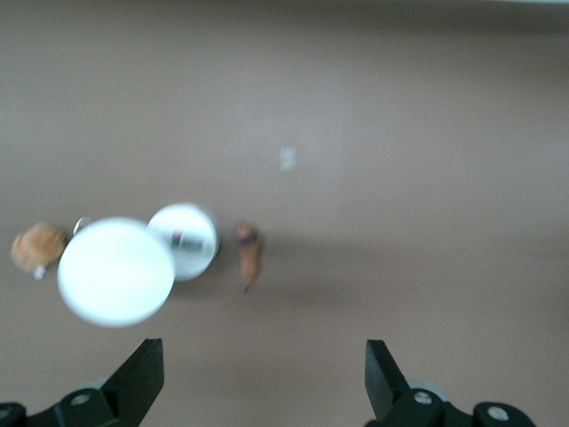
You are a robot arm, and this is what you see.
- depth from camera for pixel 453,393
(Unit: centimeters) A rough figure will do. Number only.
= 62
- how far apart pixel 15,155 and pixel 508,205
(Unit: centimeters) A rough figure will do. Number only.
= 84
- For the log: distance between pixel 184,241 and pixel 453,393? (Unit: centimeters) A rough figure will do. Number only.
= 55
- Compute the norm of the vector from pixel 107,382 to pixel 81,111. (Unit: centimeters) A rough figure will do. Number only.
= 58
- Measure how much further back pixel 175,195 is relative to pixel 107,382. (Unit: centimeters) A rough figure will do. Number only.
= 47
- Estimate the camera's range to pixel 508,205. (Unit: centimeters) A rough figure will do. Number only.
= 58
